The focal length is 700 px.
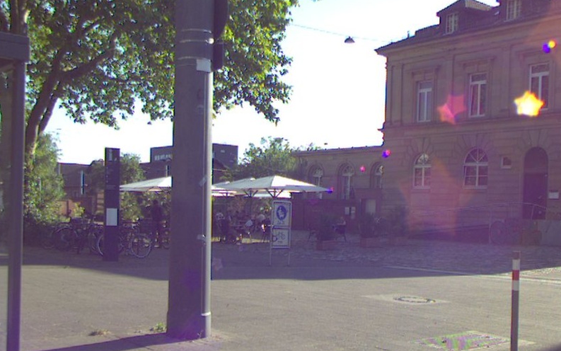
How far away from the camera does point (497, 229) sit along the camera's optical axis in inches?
1287

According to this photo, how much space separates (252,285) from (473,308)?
12.4 ft

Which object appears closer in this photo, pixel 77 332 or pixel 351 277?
pixel 77 332

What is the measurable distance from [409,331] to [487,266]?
12968 mm

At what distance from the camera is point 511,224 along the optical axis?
3218cm

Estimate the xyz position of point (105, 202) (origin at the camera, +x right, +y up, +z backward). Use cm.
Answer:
(-431, -65, -1713)

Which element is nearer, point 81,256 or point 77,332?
point 77,332

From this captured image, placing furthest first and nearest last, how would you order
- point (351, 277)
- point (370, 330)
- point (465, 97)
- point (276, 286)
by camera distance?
point (465, 97), point (351, 277), point (276, 286), point (370, 330)

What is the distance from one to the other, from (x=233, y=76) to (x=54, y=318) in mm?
13853

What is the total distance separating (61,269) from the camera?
530 inches

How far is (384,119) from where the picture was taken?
40390mm

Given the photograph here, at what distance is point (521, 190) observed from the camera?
3381 centimetres

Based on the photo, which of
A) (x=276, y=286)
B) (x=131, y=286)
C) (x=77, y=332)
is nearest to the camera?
(x=77, y=332)

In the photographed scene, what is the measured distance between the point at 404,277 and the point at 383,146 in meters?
25.1

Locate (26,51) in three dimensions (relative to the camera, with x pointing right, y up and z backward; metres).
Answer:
(-1.68, 0.79, -4.67)

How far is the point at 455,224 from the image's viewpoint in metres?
34.6

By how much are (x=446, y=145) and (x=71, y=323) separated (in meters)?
31.5

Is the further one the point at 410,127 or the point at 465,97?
the point at 410,127

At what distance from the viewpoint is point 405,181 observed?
39.1 m

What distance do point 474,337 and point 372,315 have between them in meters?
1.77

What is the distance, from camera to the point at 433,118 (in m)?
37.9

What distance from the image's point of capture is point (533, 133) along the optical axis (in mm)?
34602

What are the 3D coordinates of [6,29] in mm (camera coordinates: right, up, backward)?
(-1775, 904, -4569)
